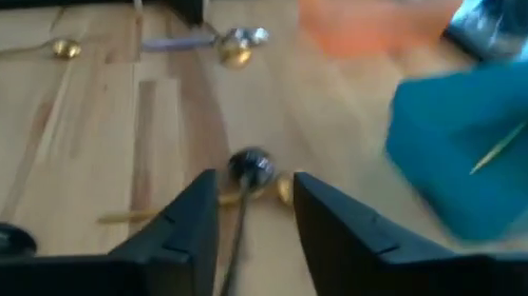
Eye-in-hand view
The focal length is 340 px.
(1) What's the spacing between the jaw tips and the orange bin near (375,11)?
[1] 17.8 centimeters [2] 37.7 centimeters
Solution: 2
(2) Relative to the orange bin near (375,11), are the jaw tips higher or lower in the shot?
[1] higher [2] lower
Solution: 2
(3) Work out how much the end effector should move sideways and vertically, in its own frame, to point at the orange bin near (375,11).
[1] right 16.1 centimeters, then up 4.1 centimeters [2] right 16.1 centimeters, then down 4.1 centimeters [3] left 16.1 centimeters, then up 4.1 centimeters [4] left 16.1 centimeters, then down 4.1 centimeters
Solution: 1
